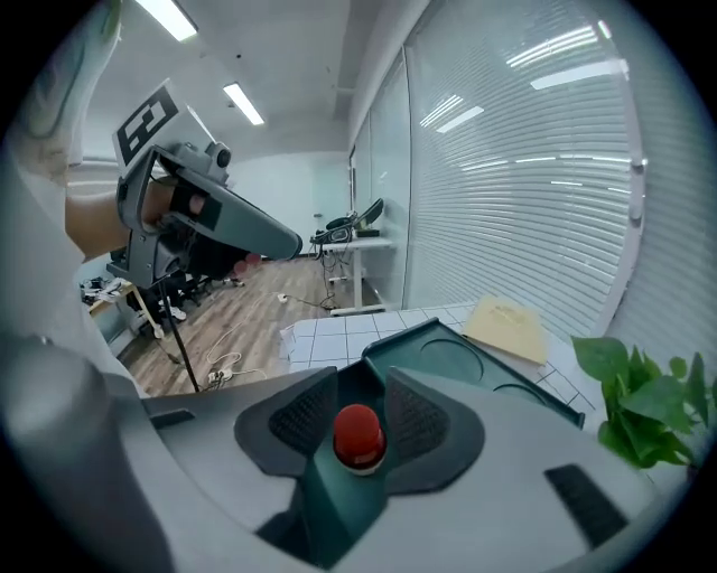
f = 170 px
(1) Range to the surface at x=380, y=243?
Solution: It's 1.466m away.
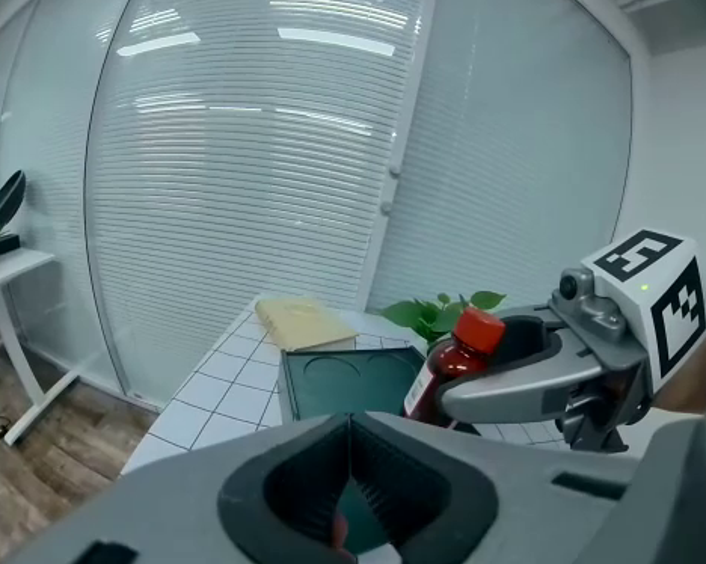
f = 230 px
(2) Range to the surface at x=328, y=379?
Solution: It's 0.299m away.
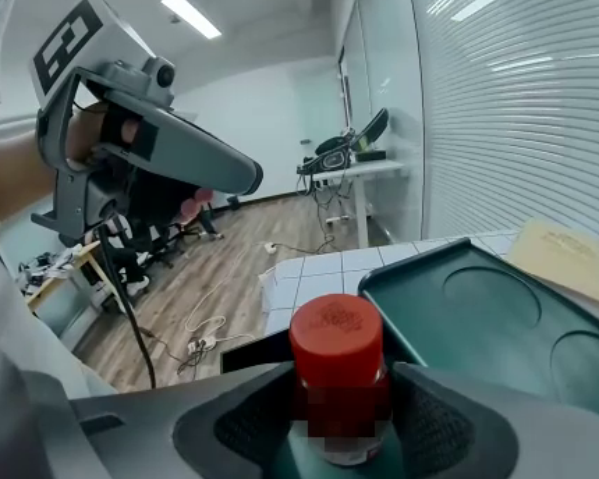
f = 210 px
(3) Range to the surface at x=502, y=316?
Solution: It's 0.102m away.
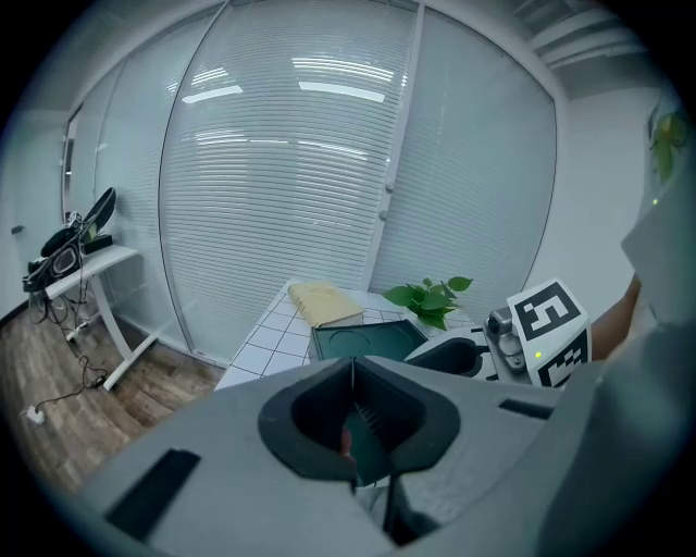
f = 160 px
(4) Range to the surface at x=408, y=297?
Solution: It's 0.410m away.
